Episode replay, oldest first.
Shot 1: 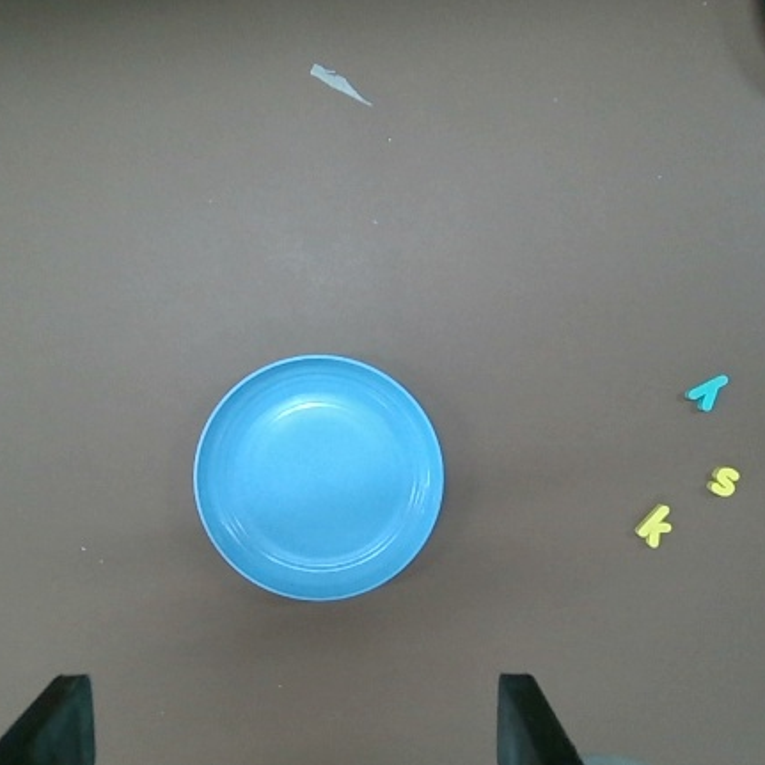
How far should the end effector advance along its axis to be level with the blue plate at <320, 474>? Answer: Approximately 39.8cm
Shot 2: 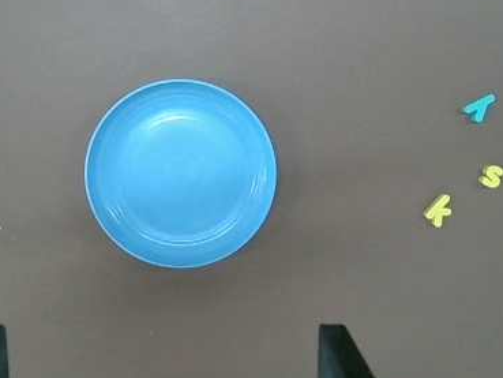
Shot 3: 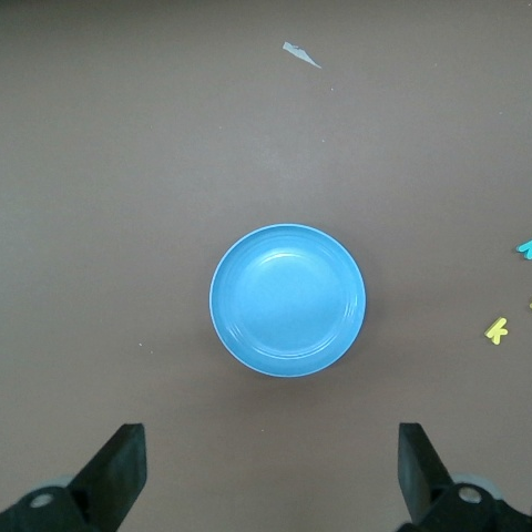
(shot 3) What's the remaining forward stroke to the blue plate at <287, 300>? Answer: Approximately 39.8cm
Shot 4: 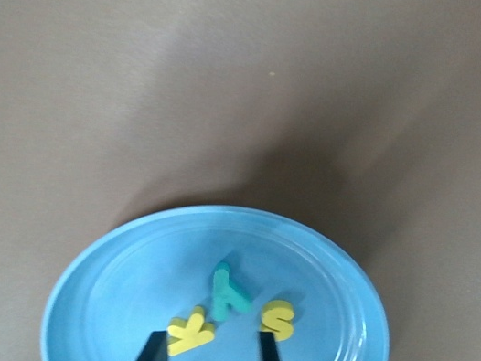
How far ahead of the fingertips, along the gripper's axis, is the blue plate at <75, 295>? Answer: Approximately 3.3cm
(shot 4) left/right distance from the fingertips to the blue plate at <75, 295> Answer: Left: 7.8cm
